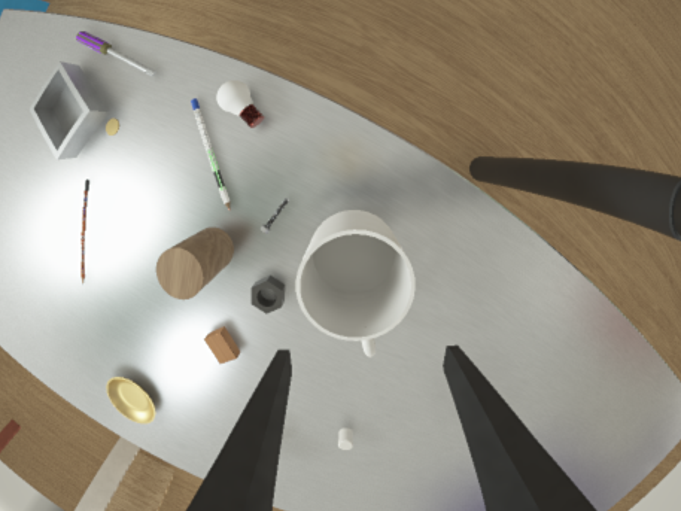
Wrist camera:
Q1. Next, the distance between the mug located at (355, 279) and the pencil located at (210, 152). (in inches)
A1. ~7.5 inches

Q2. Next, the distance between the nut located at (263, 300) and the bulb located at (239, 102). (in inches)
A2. ~7.8 inches

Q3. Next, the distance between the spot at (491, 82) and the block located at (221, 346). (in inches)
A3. ~45.9 inches

